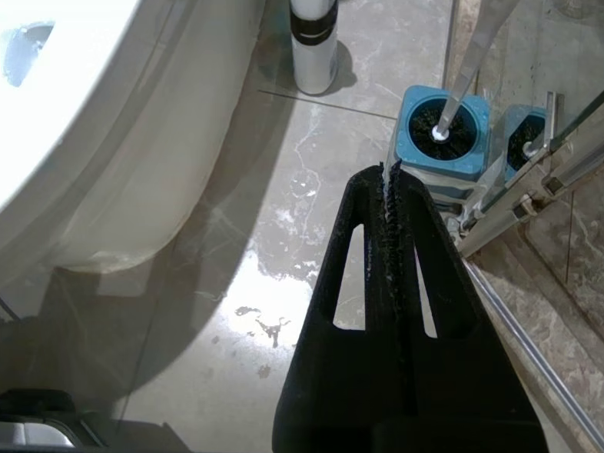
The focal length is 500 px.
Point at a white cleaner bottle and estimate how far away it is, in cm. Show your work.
Pixel: (314, 15)
Opposite edges: (290, 13), (338, 13)
Size in pixels = 338 - 290 = 48 px
Actual size ≈ 5.9 cm
Depth = focal length * actual size / size in pixels = 500 * 5.9 / 48 = 61.5 cm
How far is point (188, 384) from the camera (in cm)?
63.6
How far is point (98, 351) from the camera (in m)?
0.648
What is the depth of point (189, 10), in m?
0.428
